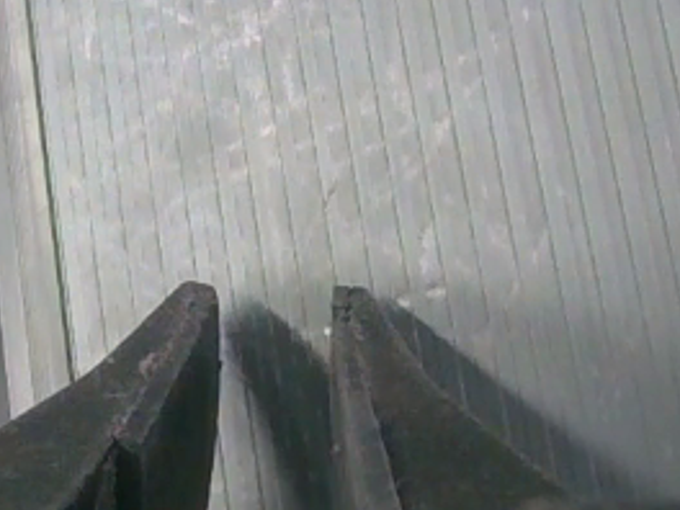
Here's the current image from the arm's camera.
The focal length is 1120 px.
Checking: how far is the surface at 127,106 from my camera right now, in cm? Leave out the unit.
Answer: 16.2
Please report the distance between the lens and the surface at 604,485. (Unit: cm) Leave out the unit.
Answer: 14.5
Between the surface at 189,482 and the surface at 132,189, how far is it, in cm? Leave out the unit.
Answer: 5.6
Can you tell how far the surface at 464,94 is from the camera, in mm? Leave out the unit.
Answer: 151
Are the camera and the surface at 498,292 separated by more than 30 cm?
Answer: No
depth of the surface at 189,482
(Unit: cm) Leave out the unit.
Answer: 11.8
